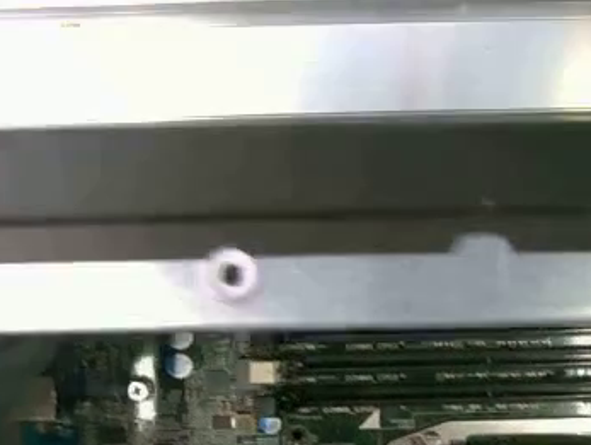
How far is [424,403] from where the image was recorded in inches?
8.23

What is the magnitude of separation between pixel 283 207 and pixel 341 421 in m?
0.163

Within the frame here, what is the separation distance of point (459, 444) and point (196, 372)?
0.087 meters

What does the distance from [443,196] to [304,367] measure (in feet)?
0.506

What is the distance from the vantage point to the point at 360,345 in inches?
8.35

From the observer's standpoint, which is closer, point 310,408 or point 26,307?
point 26,307

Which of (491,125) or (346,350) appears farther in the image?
(346,350)

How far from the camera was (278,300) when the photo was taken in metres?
0.063

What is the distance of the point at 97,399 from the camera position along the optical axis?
0.214 meters

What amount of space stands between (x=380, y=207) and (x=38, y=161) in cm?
3.2

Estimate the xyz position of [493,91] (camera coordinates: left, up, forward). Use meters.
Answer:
(-0.018, 0.012, 0.063)

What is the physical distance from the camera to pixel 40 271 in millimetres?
64

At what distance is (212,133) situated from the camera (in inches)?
2.50

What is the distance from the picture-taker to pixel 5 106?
0.065 metres

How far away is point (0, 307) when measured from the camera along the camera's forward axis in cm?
6.4

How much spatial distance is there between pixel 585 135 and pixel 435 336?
154 millimetres

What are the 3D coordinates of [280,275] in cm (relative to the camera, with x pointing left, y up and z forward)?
(0.1, -0.5, 6.3)

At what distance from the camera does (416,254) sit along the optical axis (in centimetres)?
6.2

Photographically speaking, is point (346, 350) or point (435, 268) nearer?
point (435, 268)

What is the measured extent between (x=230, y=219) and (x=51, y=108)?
2.0 centimetres

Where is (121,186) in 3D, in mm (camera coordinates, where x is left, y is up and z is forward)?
(16, 3, 64)
